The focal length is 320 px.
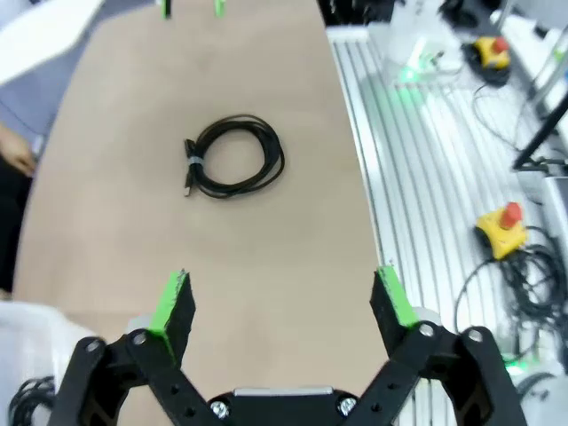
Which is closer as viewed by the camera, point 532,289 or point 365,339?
point 365,339

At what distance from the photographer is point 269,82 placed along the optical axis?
0.521 meters

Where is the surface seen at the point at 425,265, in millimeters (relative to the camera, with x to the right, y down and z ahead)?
(252, 85, 529)

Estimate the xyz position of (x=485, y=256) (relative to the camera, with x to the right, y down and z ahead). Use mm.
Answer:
(381, 72, 523)

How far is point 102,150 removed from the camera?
0.498 metres

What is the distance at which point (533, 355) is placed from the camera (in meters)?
0.383

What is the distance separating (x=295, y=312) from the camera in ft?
1.239

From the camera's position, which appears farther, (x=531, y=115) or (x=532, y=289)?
(x=531, y=115)

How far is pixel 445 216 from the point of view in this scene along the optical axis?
55.9 cm

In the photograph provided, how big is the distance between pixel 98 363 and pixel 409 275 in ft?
1.723

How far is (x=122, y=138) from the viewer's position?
1.652 ft

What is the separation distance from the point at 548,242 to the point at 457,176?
255mm

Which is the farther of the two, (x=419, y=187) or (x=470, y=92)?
(x=470, y=92)

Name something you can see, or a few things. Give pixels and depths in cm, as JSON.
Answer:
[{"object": "coil", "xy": [232, 168], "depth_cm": 45.9}]

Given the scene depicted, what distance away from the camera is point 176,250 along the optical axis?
419mm

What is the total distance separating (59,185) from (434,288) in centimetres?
69.0

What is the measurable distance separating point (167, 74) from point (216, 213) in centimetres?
32.4

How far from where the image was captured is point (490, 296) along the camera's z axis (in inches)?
19.46
